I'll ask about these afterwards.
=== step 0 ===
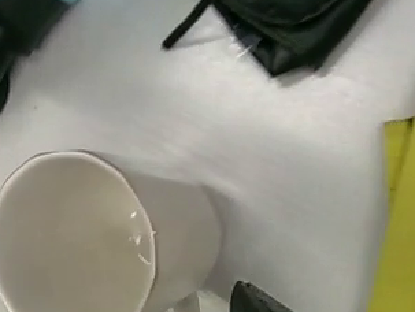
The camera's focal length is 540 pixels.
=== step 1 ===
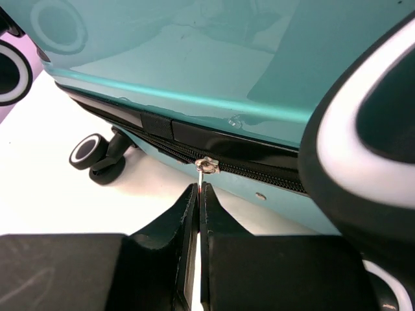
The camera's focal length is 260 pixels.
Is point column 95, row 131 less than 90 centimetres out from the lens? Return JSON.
{"estimate": true}
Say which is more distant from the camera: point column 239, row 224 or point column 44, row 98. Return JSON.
{"estimate": "point column 44, row 98"}
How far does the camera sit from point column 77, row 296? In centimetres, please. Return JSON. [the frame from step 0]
{"estimate_cm": 23.0}
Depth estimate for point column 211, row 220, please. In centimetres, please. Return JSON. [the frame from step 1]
{"estimate_cm": 9.2}
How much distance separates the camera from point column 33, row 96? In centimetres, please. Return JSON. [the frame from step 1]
{"estimate_cm": 63.4}
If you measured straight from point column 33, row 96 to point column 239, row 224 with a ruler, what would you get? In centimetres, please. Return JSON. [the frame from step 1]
{"estimate_cm": 72.9}
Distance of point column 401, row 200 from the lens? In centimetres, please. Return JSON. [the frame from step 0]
{"estimate_cm": 25.5}
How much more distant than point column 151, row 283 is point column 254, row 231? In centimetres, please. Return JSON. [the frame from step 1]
{"estimate_cm": 19.1}
